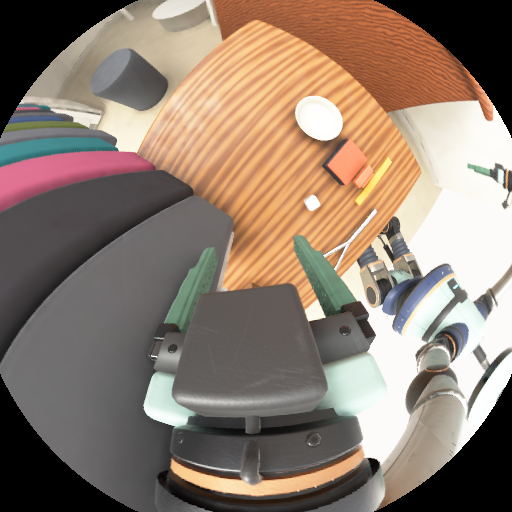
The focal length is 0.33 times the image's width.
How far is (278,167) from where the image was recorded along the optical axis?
13.53 inches

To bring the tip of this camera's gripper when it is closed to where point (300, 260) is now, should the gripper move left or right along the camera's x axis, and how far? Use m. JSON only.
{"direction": "right", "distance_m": 0.040}

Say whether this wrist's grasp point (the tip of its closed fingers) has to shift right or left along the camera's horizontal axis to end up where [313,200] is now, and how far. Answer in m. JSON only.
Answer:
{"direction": "right", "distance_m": 0.133}

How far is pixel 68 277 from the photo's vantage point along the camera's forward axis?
0.06 metres

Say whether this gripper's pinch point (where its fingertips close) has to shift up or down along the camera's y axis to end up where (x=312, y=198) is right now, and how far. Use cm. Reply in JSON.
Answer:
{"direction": "up", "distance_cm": 12.4}

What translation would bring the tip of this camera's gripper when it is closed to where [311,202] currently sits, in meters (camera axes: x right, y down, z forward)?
(0.129, -0.115, 0.194)

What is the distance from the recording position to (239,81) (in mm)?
236

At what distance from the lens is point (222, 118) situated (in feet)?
0.93

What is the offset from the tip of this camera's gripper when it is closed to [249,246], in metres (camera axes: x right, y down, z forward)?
(-0.015, -0.017, 0.266)

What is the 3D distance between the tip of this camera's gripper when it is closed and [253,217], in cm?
24.5

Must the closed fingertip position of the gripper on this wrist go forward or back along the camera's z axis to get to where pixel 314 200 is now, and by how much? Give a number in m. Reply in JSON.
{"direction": "forward", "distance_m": 0.191}

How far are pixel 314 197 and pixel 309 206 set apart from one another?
0.02 metres

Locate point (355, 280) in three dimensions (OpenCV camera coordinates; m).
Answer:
(1.026, 0.253, 1.534)

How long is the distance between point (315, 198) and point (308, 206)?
1.00 inches

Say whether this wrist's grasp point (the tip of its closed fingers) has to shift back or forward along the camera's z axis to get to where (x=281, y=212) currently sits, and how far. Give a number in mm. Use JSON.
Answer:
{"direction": "forward", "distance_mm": 226}

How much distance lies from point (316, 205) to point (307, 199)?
1.01 inches

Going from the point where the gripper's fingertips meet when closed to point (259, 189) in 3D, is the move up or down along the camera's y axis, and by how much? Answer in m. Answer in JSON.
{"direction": "up", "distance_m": 0.144}

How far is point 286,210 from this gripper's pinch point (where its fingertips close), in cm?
25.7

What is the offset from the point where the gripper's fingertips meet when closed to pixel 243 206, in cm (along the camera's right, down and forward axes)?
(-2.8, -10.9, 21.7)

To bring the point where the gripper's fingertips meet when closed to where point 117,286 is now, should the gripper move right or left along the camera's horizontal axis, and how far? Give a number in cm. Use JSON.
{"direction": "left", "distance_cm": 9.2}
